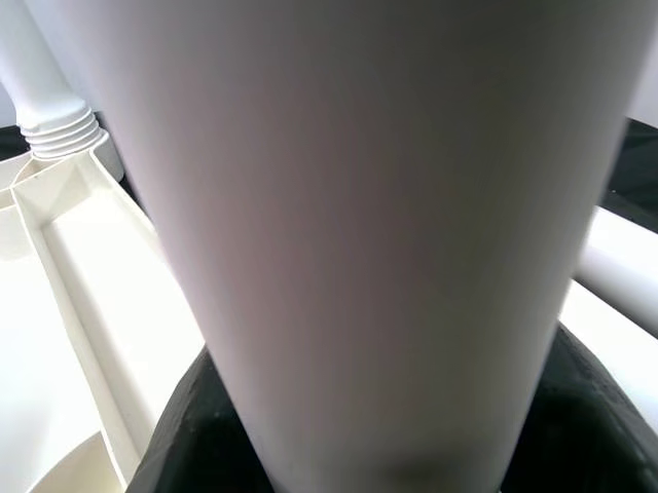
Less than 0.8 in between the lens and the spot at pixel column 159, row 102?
No
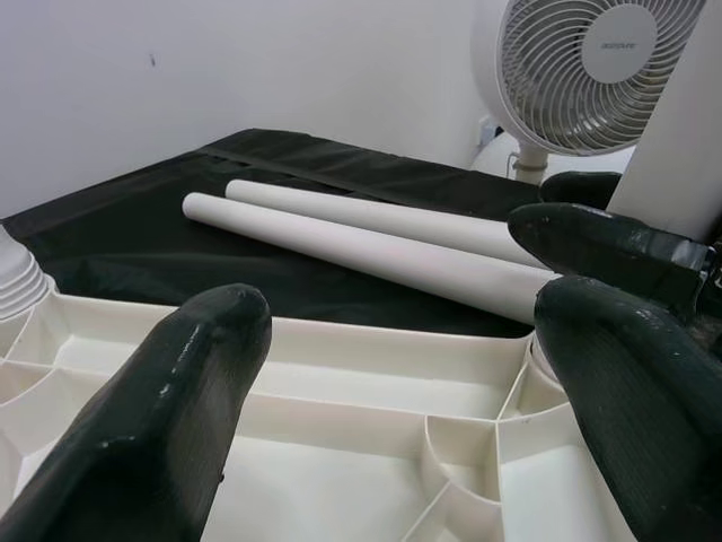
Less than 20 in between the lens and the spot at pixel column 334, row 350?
Yes
